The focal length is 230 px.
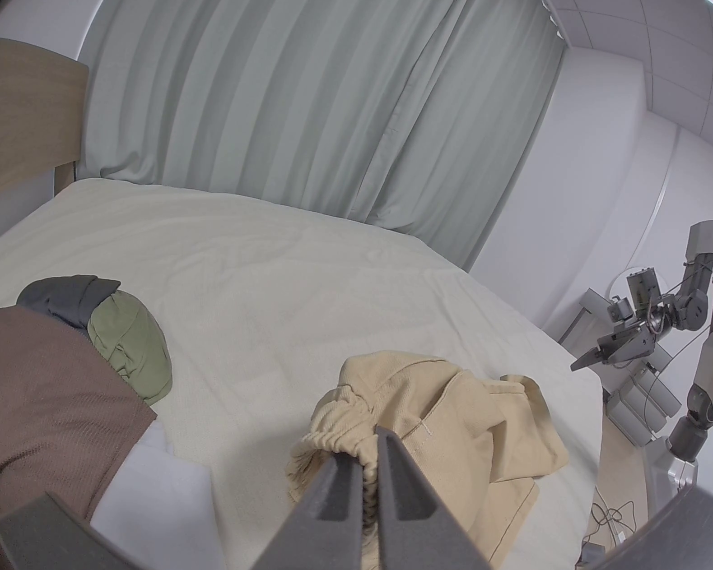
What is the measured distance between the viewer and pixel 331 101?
3.126 ft

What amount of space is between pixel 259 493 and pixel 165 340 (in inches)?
8.23

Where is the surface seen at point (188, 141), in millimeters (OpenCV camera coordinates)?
(-707, -621, 787)

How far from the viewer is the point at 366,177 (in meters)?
1.251

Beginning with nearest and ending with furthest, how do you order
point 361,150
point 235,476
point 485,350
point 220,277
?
point 235,476, point 220,277, point 485,350, point 361,150

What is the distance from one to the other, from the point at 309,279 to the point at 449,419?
43.7cm

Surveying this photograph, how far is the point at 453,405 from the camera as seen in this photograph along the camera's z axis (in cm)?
11.9

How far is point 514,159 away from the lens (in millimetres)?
1598

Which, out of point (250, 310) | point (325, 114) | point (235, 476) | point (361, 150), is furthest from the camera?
point (361, 150)

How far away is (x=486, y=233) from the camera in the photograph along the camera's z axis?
1945 millimetres

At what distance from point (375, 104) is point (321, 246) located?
0.901 m

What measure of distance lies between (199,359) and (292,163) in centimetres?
107.7

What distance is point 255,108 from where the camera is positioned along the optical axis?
2.777ft

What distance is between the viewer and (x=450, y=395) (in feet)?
0.395

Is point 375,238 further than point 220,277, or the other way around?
point 375,238

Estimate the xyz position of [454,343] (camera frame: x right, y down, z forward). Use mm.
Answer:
(217, 127, 479)

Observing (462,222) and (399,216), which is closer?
(399,216)

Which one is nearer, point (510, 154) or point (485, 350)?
point (485, 350)

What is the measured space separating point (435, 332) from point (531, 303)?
74.09 inches

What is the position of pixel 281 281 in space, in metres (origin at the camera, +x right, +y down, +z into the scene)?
(-0.150, -0.009, 0.456)

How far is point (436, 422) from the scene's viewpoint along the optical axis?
9.9cm

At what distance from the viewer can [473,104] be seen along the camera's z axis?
1218 mm

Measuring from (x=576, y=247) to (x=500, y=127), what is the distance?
1155mm
